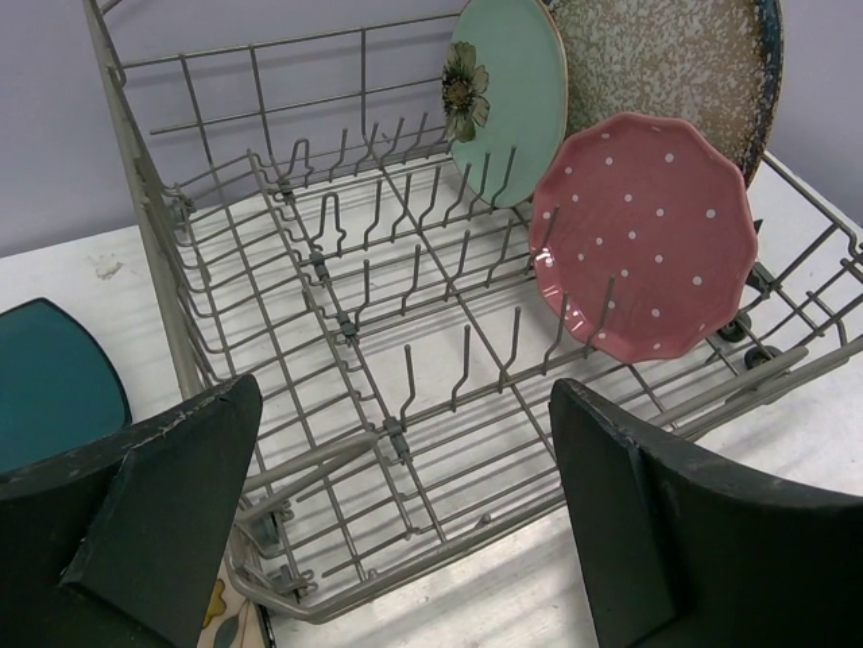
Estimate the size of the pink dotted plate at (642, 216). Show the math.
Physical size ≈ 19.3 cm
Opposite edges: (615, 114), (668, 359)
Size in pixels = √((668 − 615)² + (359 − 114)²) = 251 px
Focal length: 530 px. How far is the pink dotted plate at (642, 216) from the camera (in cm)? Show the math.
Depth = focal length × physical size / size in pixels = 530 × 19.3 / 251 = 40.8 cm
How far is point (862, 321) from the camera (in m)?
0.557
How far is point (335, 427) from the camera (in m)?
0.443
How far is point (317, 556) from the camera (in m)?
0.390
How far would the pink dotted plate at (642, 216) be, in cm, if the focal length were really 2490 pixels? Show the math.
Depth = focal length × physical size / size in pixels = 2490 × 19.3 / 251 = 191.5 cm
